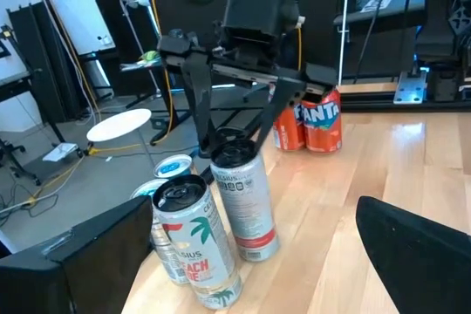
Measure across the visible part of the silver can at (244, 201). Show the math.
Physical span ≈ 5.3 cm
Edge pixels: (225, 208), (269, 193)
Span in pixels = sqrt((269 - 225)^2 + (208 - 193)^2) = 46 px
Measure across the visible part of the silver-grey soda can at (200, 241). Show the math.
Physical span ≈ 5.3 cm
Edge pixels: (178, 253), (225, 230)
Span in pixels = sqrt((225 - 178)^2 + (253 - 230)^2) = 52 px
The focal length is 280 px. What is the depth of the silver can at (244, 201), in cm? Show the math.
Depth = focal length * physical span / span in pixels = 280 * 5.3 / 46 = 32.3 cm
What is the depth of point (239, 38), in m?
0.269
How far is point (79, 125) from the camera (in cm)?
463.3
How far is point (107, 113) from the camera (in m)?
4.817
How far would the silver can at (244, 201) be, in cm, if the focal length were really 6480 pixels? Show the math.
Depth = focal length * physical span / span in pixels = 6480 * 5.3 / 46 = 746.6 cm
